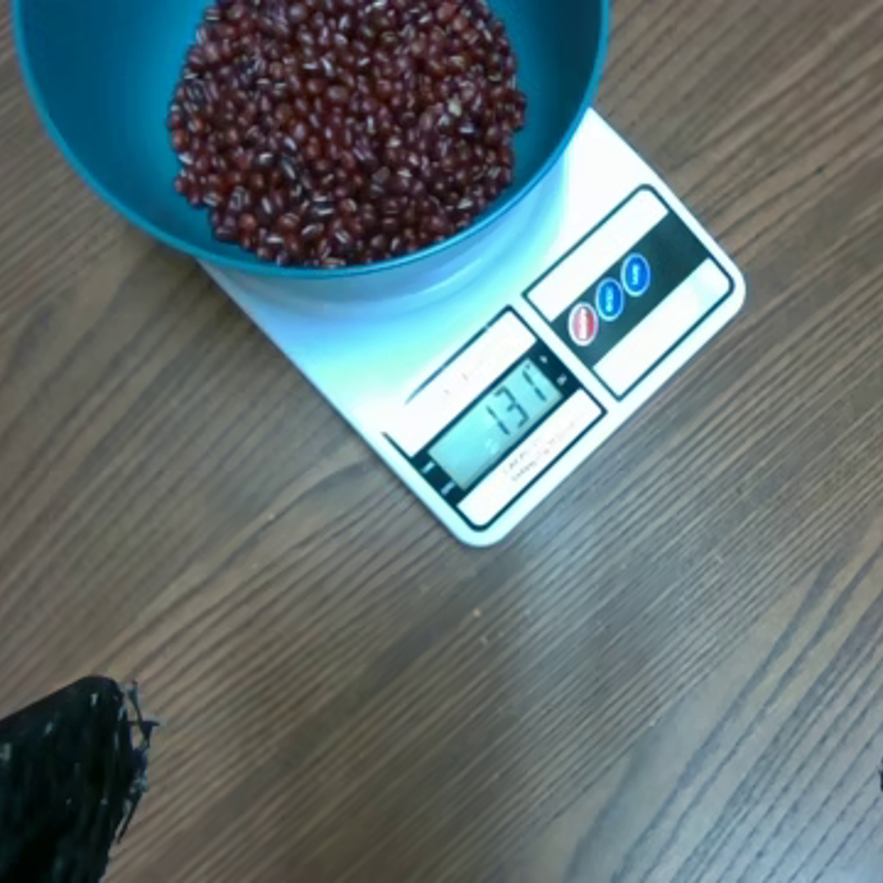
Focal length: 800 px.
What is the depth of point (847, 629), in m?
0.32
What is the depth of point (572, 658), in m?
0.31
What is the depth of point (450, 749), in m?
0.30
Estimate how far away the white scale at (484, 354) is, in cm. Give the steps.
Physical size ≈ 15.2 cm
Opposite edges: (343, 413), (630, 145)
Apparent size = sqrt((630 - 343)^2 + (413 - 145)^2) = 393 px
Depth = focal length * physical size / apparent size = 800 * 15.2 / 393 = 30.9 cm
